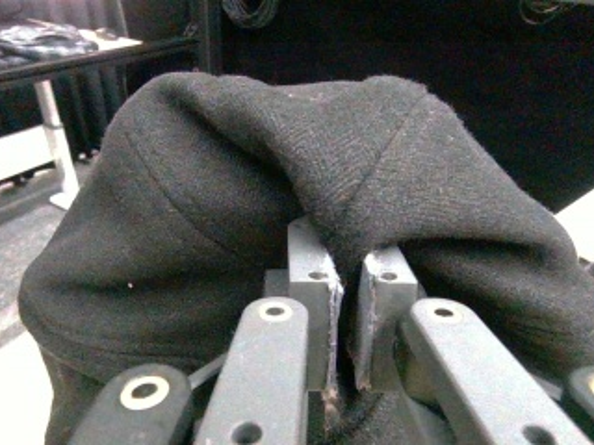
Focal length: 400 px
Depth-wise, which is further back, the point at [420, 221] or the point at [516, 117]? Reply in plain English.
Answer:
Of the point at [420, 221] and the point at [516, 117], the one farther from the camera is the point at [516, 117].
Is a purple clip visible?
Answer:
No
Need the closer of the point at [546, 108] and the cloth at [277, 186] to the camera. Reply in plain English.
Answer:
Of the point at [546, 108] and the cloth at [277, 186], the one in front from the camera's view is the cloth at [277, 186].
